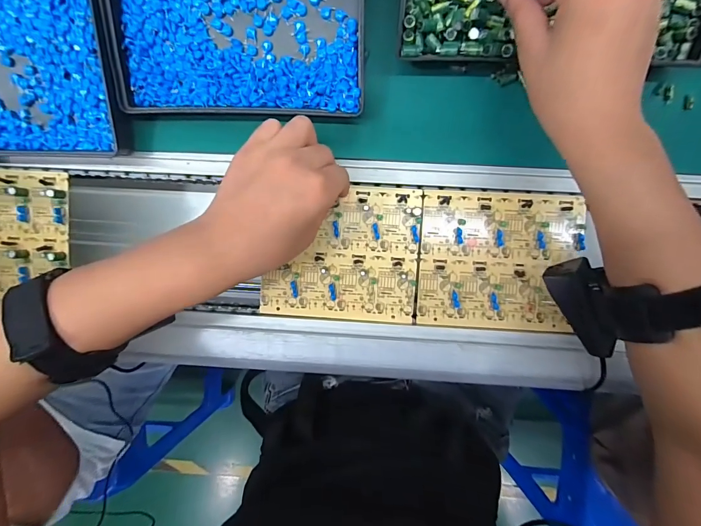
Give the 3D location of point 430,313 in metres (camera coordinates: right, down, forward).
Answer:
(0.072, 0.046, 0.323)

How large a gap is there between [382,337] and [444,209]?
12.5 cm

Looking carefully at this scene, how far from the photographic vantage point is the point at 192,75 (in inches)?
11.20

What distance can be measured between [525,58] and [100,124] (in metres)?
0.322

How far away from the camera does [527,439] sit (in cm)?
90.3

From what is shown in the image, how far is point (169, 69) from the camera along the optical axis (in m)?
0.290

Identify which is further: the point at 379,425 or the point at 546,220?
the point at 379,425

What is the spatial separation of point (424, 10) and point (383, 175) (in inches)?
4.82

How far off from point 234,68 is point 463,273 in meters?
0.253

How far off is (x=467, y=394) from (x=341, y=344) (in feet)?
0.776

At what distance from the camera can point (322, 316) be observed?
326 mm

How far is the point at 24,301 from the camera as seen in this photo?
0.199 metres

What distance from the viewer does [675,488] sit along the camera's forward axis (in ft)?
0.712

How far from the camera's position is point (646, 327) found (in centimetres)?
21.2

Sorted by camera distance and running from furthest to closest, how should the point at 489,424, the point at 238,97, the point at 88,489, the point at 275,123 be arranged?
the point at 88,489 → the point at 489,424 → the point at 238,97 → the point at 275,123

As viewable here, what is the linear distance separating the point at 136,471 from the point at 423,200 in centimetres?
77.5

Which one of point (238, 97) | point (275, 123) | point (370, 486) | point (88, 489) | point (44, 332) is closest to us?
point (44, 332)

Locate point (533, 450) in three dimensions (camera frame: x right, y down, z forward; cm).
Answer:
(44.3, 45.3, 86.9)

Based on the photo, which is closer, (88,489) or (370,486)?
(370,486)

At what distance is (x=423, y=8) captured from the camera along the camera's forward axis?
262 millimetres

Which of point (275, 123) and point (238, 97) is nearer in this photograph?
point (275, 123)

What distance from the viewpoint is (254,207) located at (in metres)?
0.219

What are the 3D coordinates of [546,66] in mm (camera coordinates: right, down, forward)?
(112, -113, 206)
